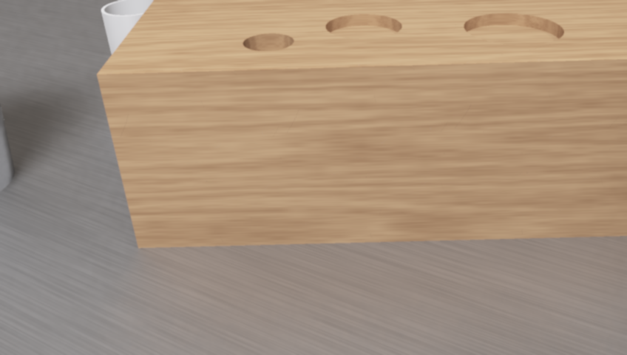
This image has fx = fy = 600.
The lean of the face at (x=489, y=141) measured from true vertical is 0°.
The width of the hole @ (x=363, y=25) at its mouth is 3 cm.
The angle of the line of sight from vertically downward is 57°.
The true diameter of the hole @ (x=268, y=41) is 2 cm.
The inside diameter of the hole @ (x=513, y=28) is 3 cm.
